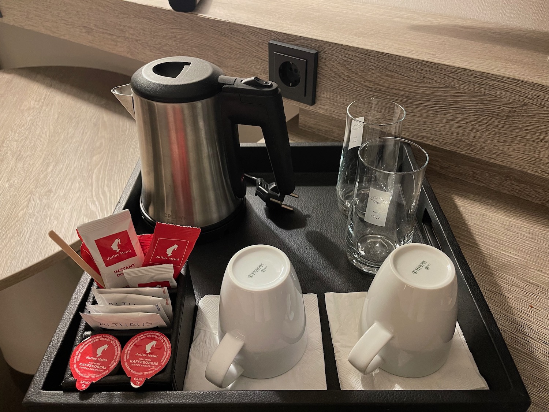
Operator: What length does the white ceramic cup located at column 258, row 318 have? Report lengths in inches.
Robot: The real-world length of the white ceramic cup located at column 258, row 318 comes to approximately 4.4in.
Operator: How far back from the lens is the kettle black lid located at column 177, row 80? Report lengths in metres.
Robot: From the lens, the kettle black lid located at column 177, row 80 is about 0.621m away.
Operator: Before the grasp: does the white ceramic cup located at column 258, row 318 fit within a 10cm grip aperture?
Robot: yes
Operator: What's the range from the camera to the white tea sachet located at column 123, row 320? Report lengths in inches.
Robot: The camera is separated from the white tea sachet located at column 123, row 320 by 21.3in.
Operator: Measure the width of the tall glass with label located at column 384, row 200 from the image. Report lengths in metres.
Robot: The real width of the tall glass with label located at column 384, row 200 is roughly 0.069m.
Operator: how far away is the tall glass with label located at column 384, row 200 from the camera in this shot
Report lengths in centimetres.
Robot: Seen from the camera, the tall glass with label located at column 384, row 200 lies at a depth of 64.0cm.
